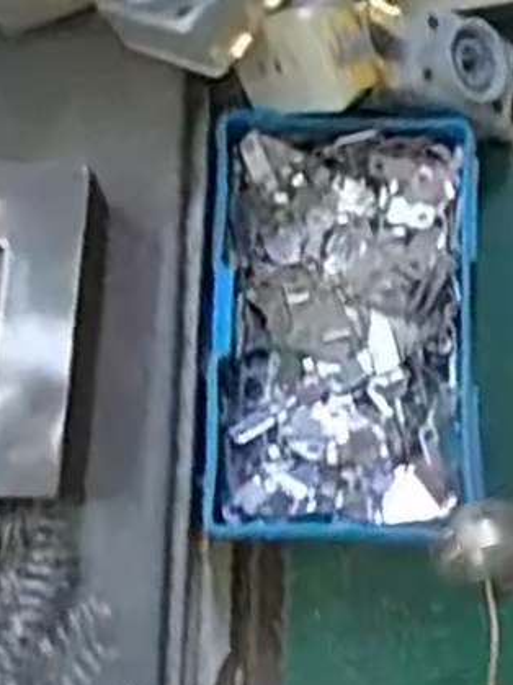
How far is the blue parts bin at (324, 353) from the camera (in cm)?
31.8
